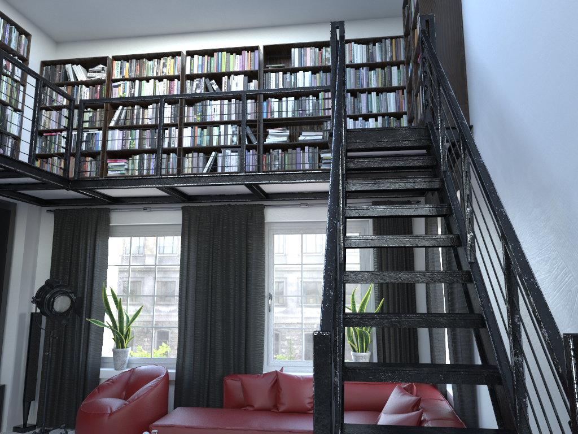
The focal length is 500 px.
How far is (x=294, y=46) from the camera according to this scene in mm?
5595

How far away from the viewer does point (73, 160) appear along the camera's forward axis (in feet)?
18.7

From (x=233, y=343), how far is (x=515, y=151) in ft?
12.2

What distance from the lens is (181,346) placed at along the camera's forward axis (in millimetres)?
5305

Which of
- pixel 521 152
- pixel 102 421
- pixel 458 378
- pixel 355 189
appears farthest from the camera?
pixel 102 421

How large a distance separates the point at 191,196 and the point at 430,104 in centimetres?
309

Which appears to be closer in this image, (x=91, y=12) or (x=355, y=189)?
(x=355, y=189)

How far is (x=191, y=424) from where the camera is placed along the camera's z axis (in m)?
4.22

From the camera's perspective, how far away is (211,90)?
5614mm

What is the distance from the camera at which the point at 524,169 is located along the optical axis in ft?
7.50

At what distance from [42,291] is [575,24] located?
193 inches

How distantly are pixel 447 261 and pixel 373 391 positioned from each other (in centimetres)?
172

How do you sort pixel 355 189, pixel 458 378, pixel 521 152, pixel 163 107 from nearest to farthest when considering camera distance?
pixel 458 378, pixel 521 152, pixel 355 189, pixel 163 107

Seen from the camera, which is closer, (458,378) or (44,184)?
(458,378)

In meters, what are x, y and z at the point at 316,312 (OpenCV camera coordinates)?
(0.30, 1.25, 5.40)

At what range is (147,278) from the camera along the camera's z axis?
574cm

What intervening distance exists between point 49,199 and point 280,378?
134 inches

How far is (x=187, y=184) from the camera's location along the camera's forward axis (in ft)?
15.4

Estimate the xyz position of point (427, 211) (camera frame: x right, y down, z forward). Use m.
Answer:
(0.71, 0.08, 2.57)

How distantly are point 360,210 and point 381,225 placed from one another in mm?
2662

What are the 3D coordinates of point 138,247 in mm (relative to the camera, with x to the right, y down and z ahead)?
(-1759, 585, 5825)

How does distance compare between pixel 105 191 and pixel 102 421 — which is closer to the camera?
pixel 102 421

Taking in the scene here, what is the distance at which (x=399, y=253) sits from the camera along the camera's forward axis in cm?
517
